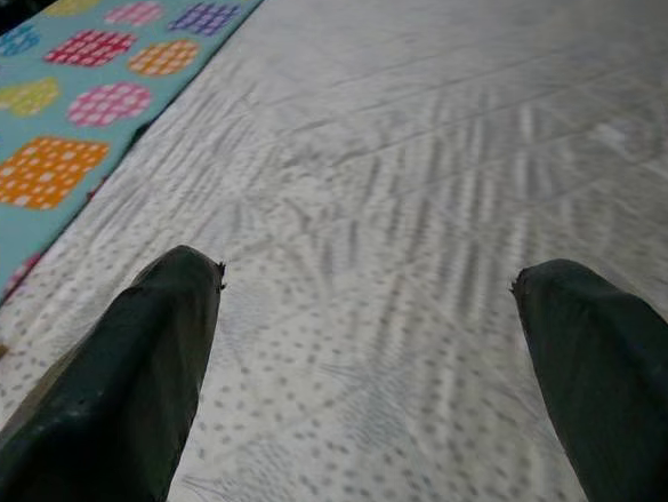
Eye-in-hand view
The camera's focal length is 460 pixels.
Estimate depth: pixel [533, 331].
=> 9.7 centimeters.
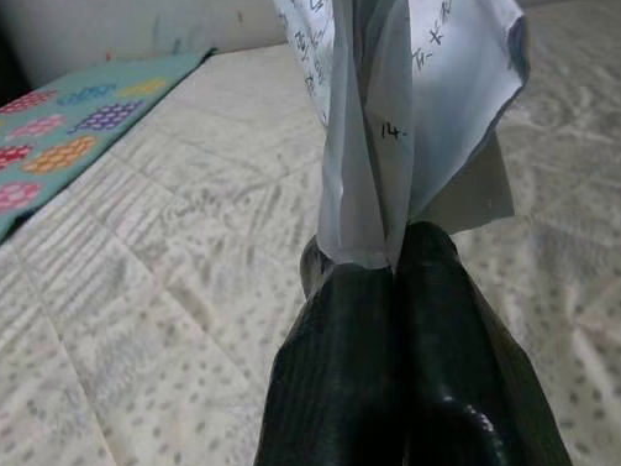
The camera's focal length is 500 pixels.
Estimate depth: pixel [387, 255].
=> 7.7 centimeters.
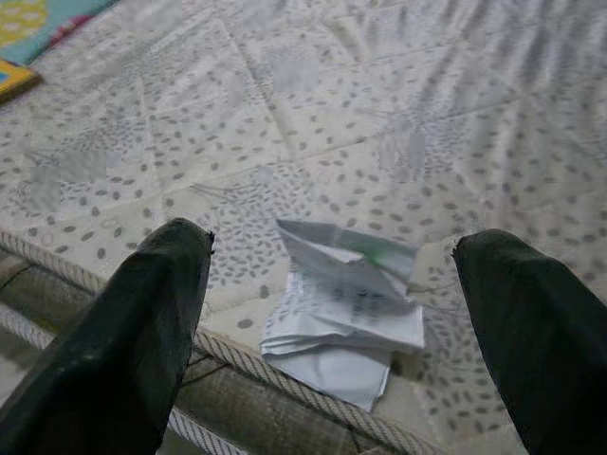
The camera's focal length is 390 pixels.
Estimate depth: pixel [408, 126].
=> 30.0 centimeters.
